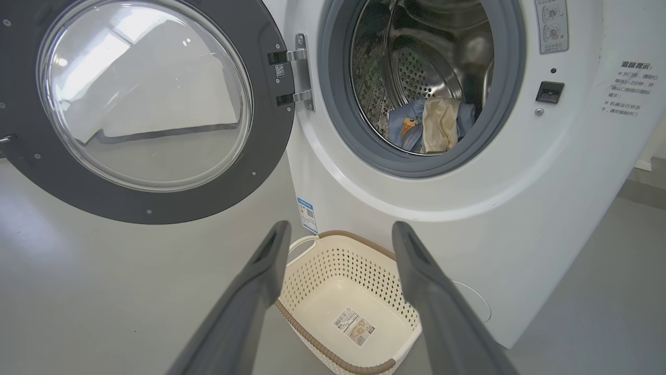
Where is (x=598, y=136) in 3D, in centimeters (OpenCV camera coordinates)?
(24.8, -4.5, 23.1)

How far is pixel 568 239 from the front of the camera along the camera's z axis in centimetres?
28.6

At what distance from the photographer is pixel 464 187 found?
370 millimetres

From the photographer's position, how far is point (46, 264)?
2.328ft

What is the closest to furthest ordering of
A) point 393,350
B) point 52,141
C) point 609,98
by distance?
point 609,98, point 52,141, point 393,350

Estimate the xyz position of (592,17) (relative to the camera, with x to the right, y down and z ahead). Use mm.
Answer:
(222, -143, 206)

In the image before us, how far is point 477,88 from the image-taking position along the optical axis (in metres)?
0.566

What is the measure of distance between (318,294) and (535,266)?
40.5 cm

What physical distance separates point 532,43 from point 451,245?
0.286 m

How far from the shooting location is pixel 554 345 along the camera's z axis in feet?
1.406

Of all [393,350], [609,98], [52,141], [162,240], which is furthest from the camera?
[162,240]

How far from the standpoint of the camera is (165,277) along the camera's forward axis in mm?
651

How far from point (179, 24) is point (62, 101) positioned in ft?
0.585

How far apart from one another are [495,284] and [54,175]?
2.133ft

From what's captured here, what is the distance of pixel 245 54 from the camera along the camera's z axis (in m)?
0.402

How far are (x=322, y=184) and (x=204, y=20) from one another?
36.2cm

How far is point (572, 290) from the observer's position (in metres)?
0.506

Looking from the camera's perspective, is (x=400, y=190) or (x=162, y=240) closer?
(x=400, y=190)

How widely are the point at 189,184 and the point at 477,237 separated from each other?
0.474 metres

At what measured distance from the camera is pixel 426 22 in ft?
1.809

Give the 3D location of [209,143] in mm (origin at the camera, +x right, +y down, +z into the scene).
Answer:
(-205, -69, 426)

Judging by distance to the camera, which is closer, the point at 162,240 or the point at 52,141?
the point at 52,141

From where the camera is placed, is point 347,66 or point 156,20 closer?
point 156,20
